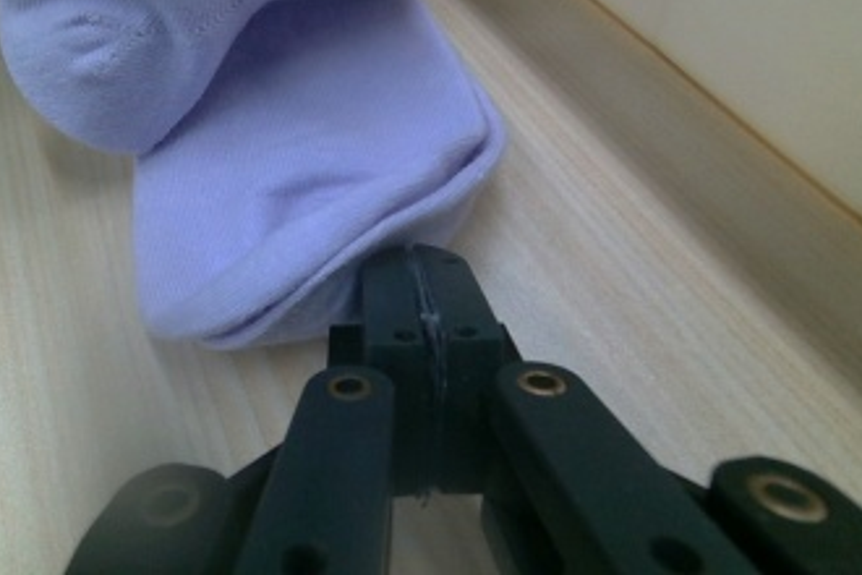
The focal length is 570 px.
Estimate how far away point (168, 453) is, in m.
0.11
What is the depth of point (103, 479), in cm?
10.7
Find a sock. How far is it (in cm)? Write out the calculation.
Pixel: (325, 163)
Endpoints: (134, 210), (495, 113)
Span in the image = √((495 - 134)² + (210 - 113)²) = 374 px
Physical span ≈ 6.9 cm
Depth = focal length × physical span / span in the image = 570 × 6.9 / 374 = 10.5 cm
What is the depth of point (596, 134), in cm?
13.0
